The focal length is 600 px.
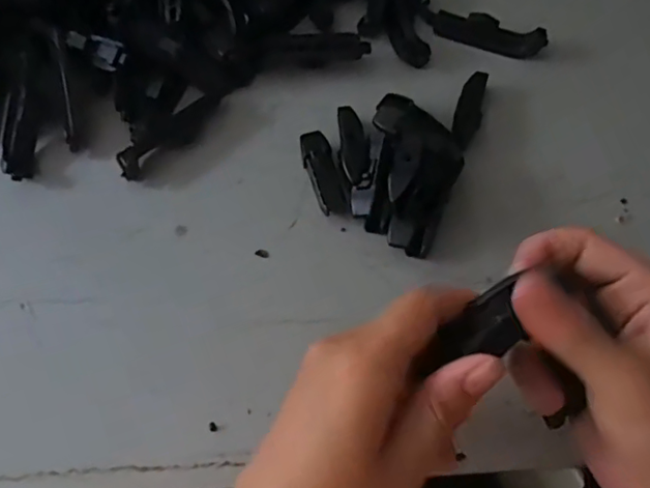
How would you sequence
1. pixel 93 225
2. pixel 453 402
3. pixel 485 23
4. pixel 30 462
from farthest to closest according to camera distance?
1. pixel 485 23
2. pixel 93 225
3. pixel 30 462
4. pixel 453 402

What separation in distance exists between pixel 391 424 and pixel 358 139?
0.185 meters

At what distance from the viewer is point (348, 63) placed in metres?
0.374

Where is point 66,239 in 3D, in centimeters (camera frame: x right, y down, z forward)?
(-14.1, -0.2, 33.2)

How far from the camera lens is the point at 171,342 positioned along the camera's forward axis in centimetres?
31.2

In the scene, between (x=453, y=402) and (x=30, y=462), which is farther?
(x=30, y=462)

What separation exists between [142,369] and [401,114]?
0.201 metres

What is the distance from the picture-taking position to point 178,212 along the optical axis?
0.341m

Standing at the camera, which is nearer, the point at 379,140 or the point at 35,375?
the point at 35,375

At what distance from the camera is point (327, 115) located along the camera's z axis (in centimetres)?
36.3

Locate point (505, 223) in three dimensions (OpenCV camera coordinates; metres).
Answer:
(0.104, -0.012, 0.344)

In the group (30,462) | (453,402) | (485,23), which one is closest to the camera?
(453,402)

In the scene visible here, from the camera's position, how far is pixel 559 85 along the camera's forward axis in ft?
1.213

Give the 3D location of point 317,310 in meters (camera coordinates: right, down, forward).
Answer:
(-0.004, 0.035, 0.315)

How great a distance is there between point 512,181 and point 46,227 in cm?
26.7

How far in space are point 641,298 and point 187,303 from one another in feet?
0.708

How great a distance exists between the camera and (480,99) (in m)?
0.366

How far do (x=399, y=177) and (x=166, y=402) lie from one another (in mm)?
165

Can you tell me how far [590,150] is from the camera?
357mm

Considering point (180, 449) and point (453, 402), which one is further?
point (180, 449)

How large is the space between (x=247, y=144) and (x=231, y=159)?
1.3 centimetres

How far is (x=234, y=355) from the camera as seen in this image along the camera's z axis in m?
0.308

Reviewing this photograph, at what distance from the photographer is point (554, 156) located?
35.7 centimetres
